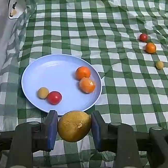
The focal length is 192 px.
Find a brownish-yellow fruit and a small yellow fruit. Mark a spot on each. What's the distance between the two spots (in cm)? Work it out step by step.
Brownish-yellow fruit: pixel (74, 126), depth ≈ 12.6 cm
Small yellow fruit: pixel (42, 92), depth ≈ 43.6 cm
Difference in the image plane ≈ 7.6 cm
Depth difference = 43.6 - 12.6 = 31.0 cm
Distance = √(difference in the image plane² + depth difference²) = √(7.6² + 31.0²) = 31.9 cm
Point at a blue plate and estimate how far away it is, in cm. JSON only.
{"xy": [39, 74], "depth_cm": 49.0}
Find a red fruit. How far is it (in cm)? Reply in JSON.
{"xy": [54, 97], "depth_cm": 42.8}
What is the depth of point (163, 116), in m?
0.44
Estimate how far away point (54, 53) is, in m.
0.54
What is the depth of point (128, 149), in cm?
7.5
